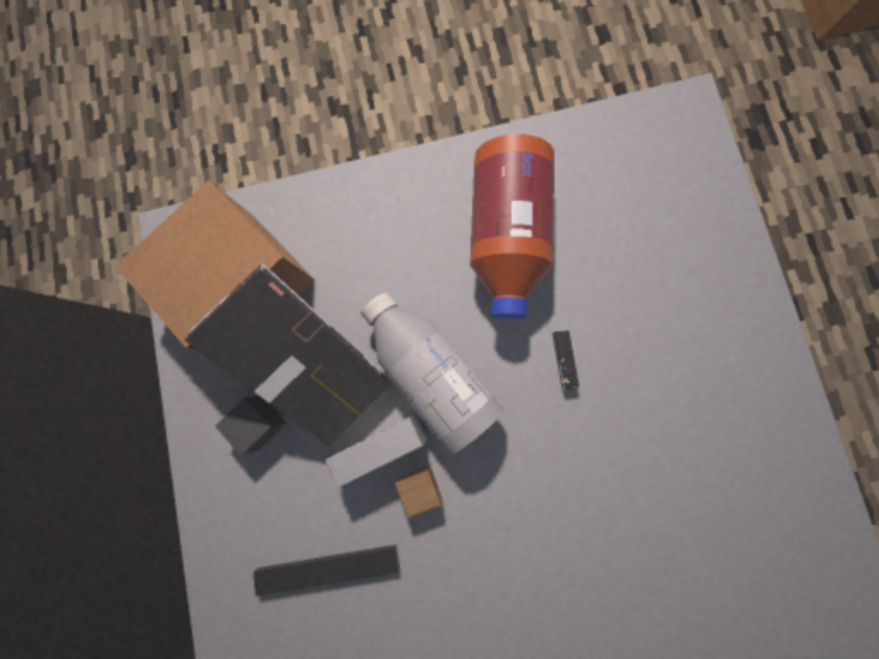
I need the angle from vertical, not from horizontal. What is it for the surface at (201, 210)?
~90 deg.
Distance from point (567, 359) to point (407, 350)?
~142 mm.
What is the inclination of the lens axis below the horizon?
~82 deg.
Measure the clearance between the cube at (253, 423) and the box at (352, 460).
~57 mm.
